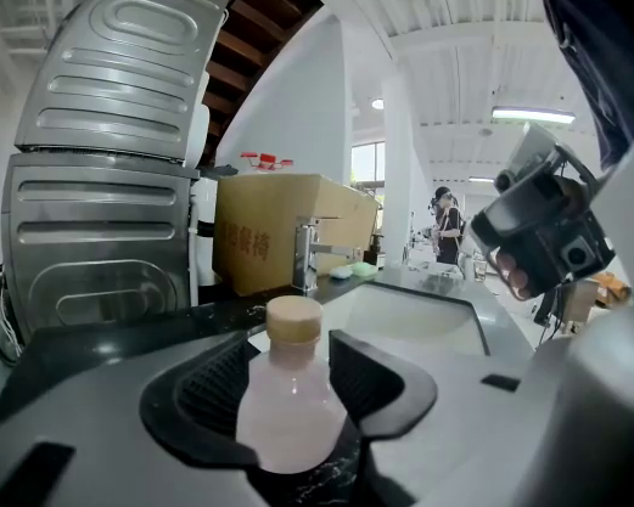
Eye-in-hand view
Question: Give the depth of point 183,94 relative to the camera. In millimeters, please. Roughly is fine.
Answer: Roughly 327 mm.

Question: please estimate depth for point 258,259
In millimeters, please. Roughly is fine.
Answer: 568 mm.

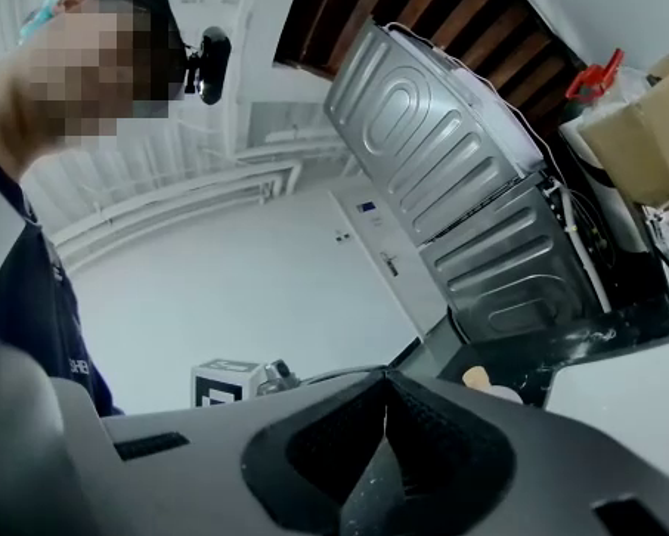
Question: Give the depth of point 427,365 relative to the camera. In millimeters, please. Roughly is fine.
Answer: Roughly 2146 mm.

Question: please estimate depth for point 335,315
In millimeters, please. Roughly is fine.
Answer: 2149 mm.

